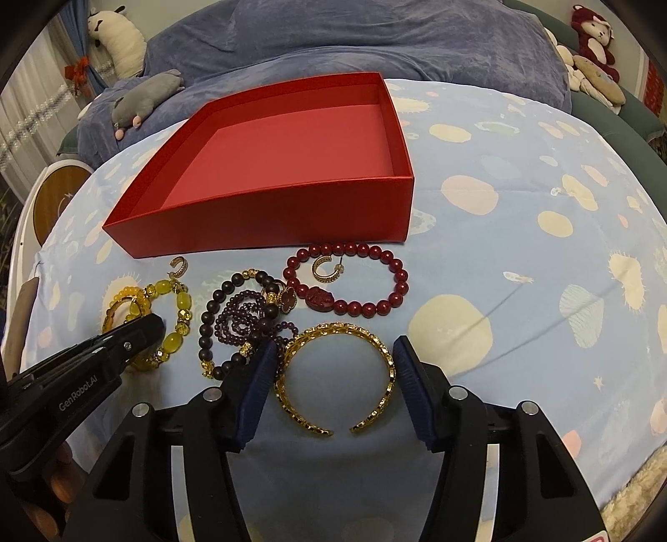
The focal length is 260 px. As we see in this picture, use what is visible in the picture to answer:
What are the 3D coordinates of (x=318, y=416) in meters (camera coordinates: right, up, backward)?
(-0.008, -0.065, -0.111)

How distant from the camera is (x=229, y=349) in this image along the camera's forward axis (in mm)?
136

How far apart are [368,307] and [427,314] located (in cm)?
3.2

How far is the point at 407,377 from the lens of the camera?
9.6 cm

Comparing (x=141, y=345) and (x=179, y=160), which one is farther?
(x=179, y=160)

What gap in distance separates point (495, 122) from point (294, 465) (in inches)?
15.62

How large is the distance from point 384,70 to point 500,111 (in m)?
0.562

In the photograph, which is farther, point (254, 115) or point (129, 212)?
point (254, 115)

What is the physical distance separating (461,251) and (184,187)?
270 mm

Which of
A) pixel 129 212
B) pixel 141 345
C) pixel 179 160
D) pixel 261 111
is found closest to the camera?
pixel 141 345

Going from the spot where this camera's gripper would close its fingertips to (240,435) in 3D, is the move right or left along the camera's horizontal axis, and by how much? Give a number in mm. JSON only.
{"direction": "left", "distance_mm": 29}

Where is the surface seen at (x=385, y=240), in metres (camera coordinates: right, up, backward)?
(0.031, 0.024, -0.154)

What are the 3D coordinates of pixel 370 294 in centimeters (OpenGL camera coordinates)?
(2.0, -0.8, -14.2)

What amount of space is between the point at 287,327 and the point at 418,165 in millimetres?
168

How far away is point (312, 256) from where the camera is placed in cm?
16.0

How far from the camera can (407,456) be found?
0.312ft

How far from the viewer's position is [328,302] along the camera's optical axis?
13.9 cm

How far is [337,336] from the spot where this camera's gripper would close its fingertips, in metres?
0.008

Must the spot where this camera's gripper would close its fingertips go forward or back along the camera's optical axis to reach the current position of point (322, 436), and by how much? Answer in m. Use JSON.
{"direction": "back", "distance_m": 0.023}

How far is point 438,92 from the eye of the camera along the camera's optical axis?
0.299m

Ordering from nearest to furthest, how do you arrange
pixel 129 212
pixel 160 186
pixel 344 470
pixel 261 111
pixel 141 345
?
1. pixel 344 470
2. pixel 141 345
3. pixel 129 212
4. pixel 160 186
5. pixel 261 111

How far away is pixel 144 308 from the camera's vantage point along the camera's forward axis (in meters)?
0.157

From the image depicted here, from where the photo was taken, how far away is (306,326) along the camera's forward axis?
0.138 m

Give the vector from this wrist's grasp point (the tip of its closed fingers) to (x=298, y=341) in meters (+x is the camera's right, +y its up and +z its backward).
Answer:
(-0.020, 0.005, -0.003)

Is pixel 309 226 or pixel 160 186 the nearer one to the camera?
pixel 309 226

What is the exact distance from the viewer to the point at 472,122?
9.41 inches

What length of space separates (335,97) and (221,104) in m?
0.159
